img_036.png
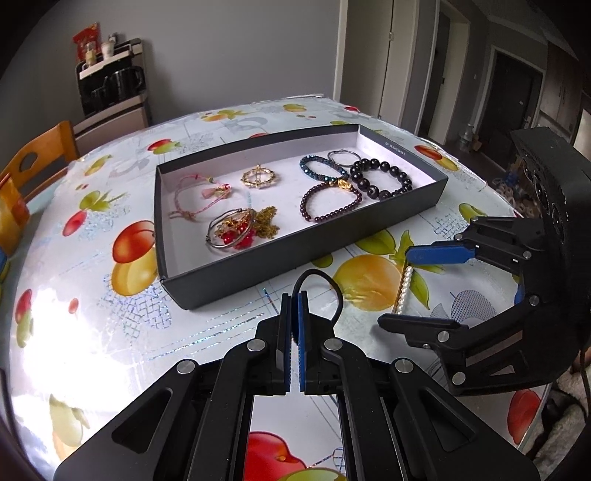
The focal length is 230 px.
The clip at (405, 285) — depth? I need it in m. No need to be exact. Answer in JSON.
{"result_m": 0.16}
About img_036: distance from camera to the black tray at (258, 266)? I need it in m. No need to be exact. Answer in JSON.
{"result_m": 0.15}
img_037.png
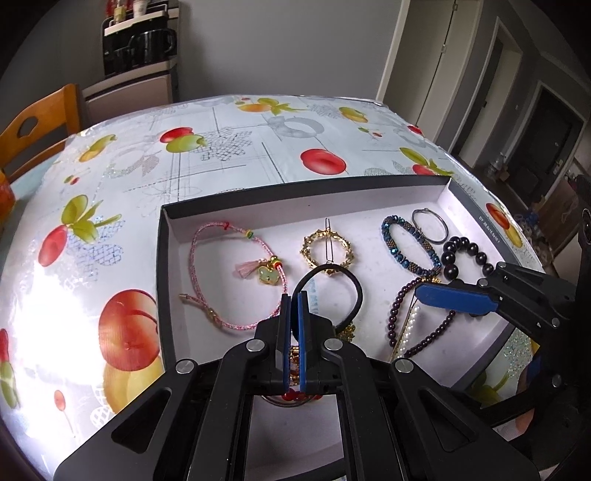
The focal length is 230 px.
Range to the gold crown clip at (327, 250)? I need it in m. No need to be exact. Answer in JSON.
{"result_m": 0.17}
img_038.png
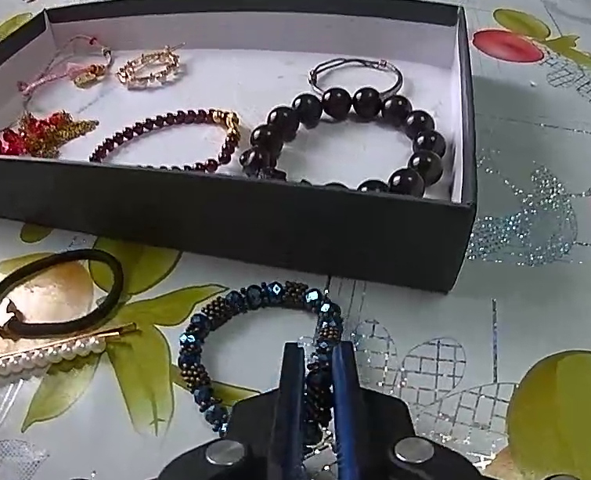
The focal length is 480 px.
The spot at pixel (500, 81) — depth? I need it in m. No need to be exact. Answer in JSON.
{"result_m": 0.26}
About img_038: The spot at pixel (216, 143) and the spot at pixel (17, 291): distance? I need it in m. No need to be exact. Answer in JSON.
{"result_m": 0.11}
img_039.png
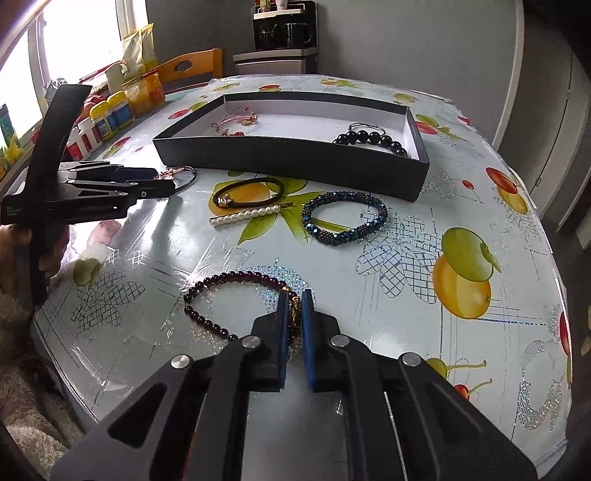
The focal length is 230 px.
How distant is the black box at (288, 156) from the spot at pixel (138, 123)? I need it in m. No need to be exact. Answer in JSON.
{"result_m": 0.52}
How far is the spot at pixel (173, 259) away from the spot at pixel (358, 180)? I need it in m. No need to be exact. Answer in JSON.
{"result_m": 0.16}
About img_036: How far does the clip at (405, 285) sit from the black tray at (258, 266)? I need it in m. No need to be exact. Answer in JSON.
{"result_m": 0.11}
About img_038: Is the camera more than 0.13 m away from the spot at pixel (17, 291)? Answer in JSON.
{"result": true}
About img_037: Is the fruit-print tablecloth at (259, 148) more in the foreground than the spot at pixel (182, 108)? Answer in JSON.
{"result": true}
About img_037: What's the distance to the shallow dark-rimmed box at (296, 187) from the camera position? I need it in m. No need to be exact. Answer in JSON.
{"result_m": 0.16}
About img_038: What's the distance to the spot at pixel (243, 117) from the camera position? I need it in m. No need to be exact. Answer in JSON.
{"result_m": 0.23}
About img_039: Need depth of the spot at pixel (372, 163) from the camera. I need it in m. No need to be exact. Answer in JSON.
{"result_m": 0.17}
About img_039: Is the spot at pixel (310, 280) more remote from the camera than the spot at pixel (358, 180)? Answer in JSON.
{"result": false}
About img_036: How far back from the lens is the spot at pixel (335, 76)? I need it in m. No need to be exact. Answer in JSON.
{"result_m": 1.34}
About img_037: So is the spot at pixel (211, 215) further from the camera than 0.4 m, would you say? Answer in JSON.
{"result": false}
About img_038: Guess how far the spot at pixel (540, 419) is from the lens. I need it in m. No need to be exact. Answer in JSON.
{"result_m": 0.13}
